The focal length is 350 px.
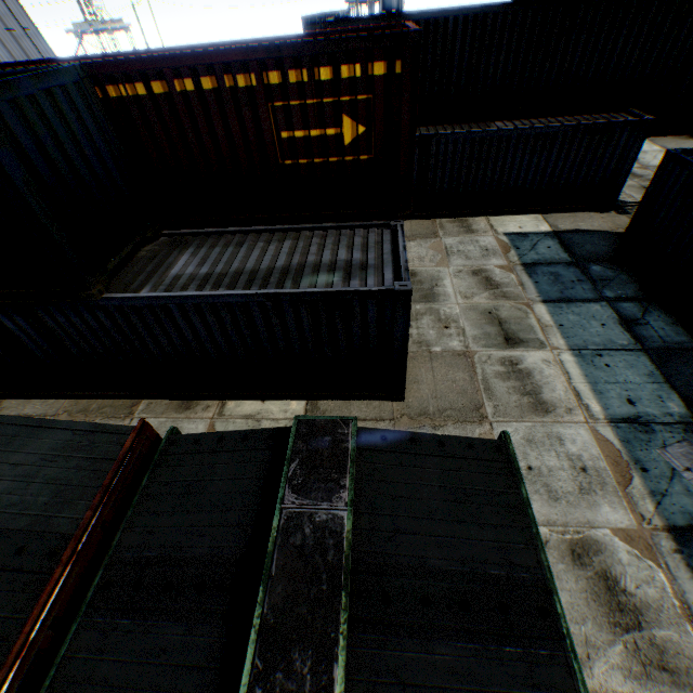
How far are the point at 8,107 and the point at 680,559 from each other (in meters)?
11.6

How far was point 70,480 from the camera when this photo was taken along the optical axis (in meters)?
3.09

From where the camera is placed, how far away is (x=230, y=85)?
601 cm

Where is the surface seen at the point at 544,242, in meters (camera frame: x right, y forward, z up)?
(6.86, 12.03, 3.63)

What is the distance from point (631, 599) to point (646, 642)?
480mm

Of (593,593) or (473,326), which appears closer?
(593,593)

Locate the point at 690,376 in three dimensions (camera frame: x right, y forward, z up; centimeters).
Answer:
(757, 763, -66)

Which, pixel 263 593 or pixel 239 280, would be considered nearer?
pixel 263 593

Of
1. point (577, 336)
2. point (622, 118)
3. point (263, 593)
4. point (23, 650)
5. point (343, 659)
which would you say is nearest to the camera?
point (343, 659)

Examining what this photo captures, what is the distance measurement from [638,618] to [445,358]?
210 inches

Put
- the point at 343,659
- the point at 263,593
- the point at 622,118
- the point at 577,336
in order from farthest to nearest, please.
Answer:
1. the point at 622,118
2. the point at 577,336
3. the point at 263,593
4. the point at 343,659

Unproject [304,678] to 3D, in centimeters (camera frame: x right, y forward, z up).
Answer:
(-22, 184, -176)

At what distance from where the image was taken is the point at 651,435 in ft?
22.1

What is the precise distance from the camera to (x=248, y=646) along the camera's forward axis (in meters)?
1.94

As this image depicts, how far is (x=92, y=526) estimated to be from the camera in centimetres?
289

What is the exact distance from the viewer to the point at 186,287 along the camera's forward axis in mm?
6438

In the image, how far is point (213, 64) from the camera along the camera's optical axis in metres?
5.79

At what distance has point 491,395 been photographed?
7.67 meters

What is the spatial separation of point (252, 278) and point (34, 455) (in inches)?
163

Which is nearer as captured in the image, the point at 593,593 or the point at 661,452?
the point at 593,593

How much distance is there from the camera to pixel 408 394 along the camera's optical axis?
25.8 ft

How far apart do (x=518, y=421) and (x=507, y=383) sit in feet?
3.29

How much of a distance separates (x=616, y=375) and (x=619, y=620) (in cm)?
491
